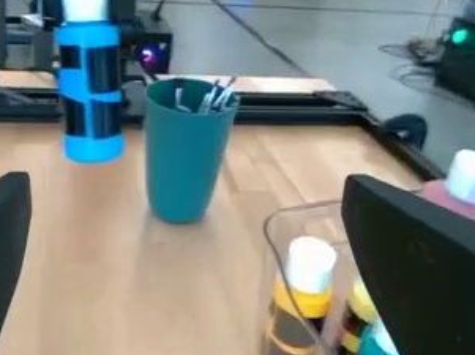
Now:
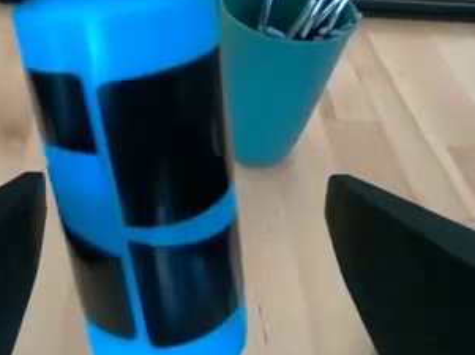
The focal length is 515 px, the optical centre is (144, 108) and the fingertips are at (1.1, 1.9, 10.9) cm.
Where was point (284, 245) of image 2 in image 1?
[207, 275]
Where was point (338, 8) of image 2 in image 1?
[225, 98]
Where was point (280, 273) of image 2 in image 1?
[205, 294]
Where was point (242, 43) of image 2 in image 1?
[160, 120]
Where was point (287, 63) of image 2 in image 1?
[193, 131]
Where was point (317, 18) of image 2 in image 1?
[212, 104]
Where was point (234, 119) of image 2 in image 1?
[159, 184]
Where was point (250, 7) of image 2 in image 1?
[165, 101]
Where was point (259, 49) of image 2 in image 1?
[173, 123]
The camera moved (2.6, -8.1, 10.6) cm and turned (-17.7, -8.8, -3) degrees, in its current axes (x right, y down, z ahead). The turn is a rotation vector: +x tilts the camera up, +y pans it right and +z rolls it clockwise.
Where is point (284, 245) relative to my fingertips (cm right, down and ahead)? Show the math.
Match in image 1: (207, 275)
Lens distortion: small
Corrected for the turn = (207, 275) rotated by (17.7, 8.8, 3) degrees = (280, 118)
Shift in y = 118 - 245 = -127 px
Pixels from centre = 118 - 108 = 10 px
Depth = (focal length * move down - pixels from centre * move ahead) / shift = (515 * (-8.1) - 10 * 10.6) / (-127) = (-4171.5 - 106) / (-127) = -4277.5 / (-127) = 33.7 cm
Right of the camera = (x - centre x) * depth / focal length = (284 - 144) * 33.7 / 515 = 9.2 cm
Down from the camera = (y - centre y) * depth / focal length = (245 - 108) * 33.7 / 515 = 9.0 cm
Offset = (right, down, depth) - fingertips = (9.2, 9.0, 33.7) - (1.1, 1.9, 10.9) = (8.1, 7.1, 22.8) cm
Between the fingers? no
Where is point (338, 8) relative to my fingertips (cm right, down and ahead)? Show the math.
Match in image 1: (225, 98)
Lens distortion: small
Corrected for the turn = (225, 98) rotated by (17.7, 8.8, 3) degrees = (321, -64)
Shift in y = -64 - 8 = -72 px
Pixels from centre = -64 - 108 = -172 px
Depth = (focal length * move down - pixels from centre * move ahead) / shift = (515 * (-8.1) - (-172) * 10.6) / (-72) = (-4171.5 - (-1823.2)) / (-72) = -2348.3 / (-72) = 32.6 cm
Right of the camera = (x - centre x) * depth / focal length = (338 - 144) * 32.6 / 515 = 12.3 cm
Down from the camera = (y - centre y) * depth / focal length = (8 - 108) * 32.6 / 515 = -6.3 cm
Offset = (right, down, depth) - fingertips = (12.3, -6.3, 32.6) - (1.1, 1.9, 10.9) = (11.2, -8.2, 21.7) cm
Between the fingers? no
